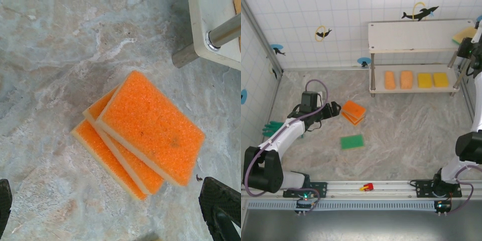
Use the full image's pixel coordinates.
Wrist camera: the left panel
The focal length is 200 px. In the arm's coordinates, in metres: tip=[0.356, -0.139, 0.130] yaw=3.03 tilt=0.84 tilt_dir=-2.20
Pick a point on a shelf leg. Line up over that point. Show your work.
Shelf leg: pixel (239, 22)
Going straight down, the gripper lands at: (47, 177)
Error right in the image ≈ 0.192 m
Error up in the image ≈ 0.176 m
Image right, in the arm's axes = (cos(yaw), sin(yaw)) = (cos(3.03), sin(3.03)) = (-0.994, 0.111)
Image up, in the arm's axes = (-sin(yaw), cos(yaw)) = (-0.111, -0.994)
Move = error right × image right + error up × image up = 0.192 × (-0.994, 0.111) + 0.176 × (-0.111, -0.994) = (-0.210, -0.154) m
New position = tip + move = (0.356, -0.139) + (-0.210, -0.154) = (0.146, -0.293) m
Distance to move = √((-0.210)² + (-0.154)²) = 0.260 m
Lined up already (within 0.02 m)? 0.260 ≥ 0.02, so no
